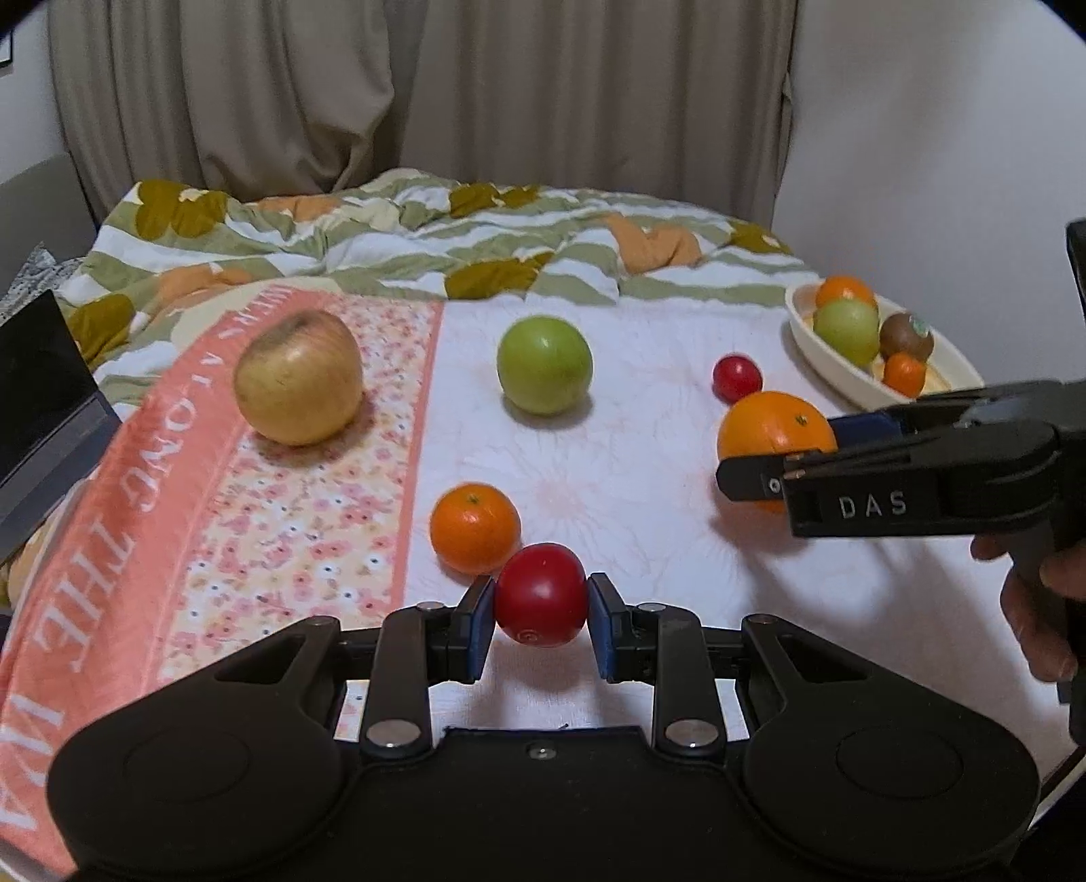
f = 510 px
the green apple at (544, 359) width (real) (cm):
5
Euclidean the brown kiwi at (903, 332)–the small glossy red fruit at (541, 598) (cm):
39
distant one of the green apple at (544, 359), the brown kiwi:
brown kiwi
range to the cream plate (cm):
34
